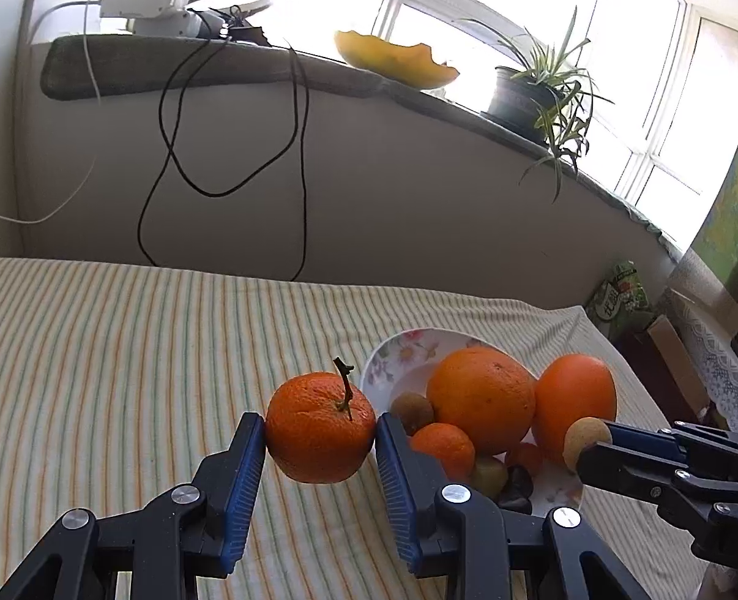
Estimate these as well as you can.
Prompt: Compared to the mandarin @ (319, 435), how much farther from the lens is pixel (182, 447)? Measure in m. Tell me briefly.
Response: That's about 0.069 metres.

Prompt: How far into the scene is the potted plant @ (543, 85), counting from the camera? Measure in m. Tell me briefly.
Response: Maybe 0.468 metres.

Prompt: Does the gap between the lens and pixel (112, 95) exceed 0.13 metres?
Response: yes

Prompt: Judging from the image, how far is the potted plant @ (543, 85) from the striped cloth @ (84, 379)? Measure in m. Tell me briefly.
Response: ~0.653 metres

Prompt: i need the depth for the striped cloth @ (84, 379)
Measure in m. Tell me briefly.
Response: Maybe 0.175 metres.

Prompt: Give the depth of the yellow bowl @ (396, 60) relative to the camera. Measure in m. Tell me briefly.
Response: Its depth is about 0.413 metres.

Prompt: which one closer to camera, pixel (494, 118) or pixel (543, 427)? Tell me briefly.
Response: Should be pixel (543, 427).

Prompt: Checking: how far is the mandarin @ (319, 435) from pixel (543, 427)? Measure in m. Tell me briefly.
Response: Somewhere around 0.176 metres.

